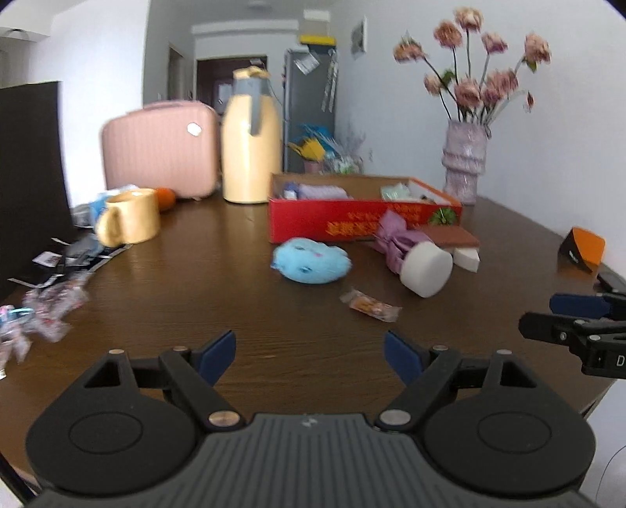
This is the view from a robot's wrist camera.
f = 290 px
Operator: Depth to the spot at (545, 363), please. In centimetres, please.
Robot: 21.0 cm
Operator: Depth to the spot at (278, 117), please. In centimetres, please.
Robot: 60.8 cm
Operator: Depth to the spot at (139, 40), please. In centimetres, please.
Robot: 181.2 cm
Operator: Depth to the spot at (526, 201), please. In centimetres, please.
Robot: 71.3 cm
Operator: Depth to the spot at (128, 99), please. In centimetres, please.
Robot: 207.4 cm
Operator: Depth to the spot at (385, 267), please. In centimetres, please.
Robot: 38.7 cm
